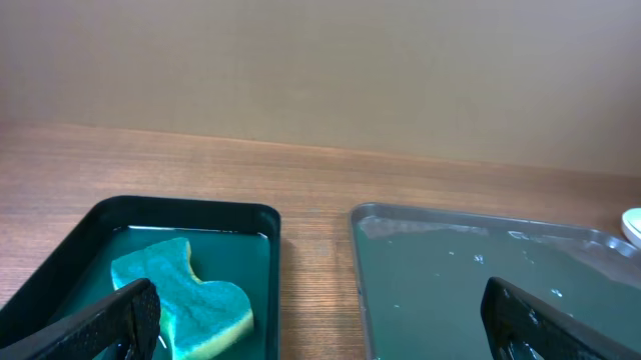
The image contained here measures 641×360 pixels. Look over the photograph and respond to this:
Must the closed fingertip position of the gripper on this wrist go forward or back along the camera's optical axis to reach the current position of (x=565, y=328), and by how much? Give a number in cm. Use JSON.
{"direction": "back", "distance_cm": 3.0}

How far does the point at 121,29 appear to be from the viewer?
49.3cm

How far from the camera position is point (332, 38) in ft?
1.732

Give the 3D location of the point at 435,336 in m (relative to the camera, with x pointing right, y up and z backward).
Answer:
(0.103, -0.140, -0.290)

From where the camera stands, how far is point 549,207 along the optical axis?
1.791 feet

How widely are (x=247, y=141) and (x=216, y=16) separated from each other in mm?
211

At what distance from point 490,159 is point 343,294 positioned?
514 millimetres

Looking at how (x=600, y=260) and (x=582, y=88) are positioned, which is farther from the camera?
(x=582, y=88)

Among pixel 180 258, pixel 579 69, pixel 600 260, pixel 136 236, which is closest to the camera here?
pixel 180 258

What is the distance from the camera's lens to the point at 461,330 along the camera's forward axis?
29.9 centimetres

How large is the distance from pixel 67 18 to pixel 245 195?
0.382 m

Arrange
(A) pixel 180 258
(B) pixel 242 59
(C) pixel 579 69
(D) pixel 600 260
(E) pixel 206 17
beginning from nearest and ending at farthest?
(A) pixel 180 258, (D) pixel 600 260, (E) pixel 206 17, (B) pixel 242 59, (C) pixel 579 69

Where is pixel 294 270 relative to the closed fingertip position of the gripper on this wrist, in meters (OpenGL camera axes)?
(-0.026, -0.060, -0.243)

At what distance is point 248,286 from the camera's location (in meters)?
0.307

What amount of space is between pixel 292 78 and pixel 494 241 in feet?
1.310

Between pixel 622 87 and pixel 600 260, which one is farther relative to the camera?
pixel 622 87

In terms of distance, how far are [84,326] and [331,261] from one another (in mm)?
303

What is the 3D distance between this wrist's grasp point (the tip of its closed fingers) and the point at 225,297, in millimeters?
184

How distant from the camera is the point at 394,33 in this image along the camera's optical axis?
0.532 metres

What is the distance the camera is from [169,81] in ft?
1.771

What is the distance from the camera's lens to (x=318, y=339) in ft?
0.897

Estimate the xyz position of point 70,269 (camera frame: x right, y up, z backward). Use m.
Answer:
(-0.216, -0.077, -0.278)

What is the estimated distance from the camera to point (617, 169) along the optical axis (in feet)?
2.367

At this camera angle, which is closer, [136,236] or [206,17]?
[136,236]

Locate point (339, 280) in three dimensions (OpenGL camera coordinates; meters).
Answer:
(0.019, -0.103, -0.336)

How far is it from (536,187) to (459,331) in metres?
0.439

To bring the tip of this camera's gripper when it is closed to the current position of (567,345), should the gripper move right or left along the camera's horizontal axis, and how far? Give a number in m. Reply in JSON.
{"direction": "right", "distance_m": 0.050}
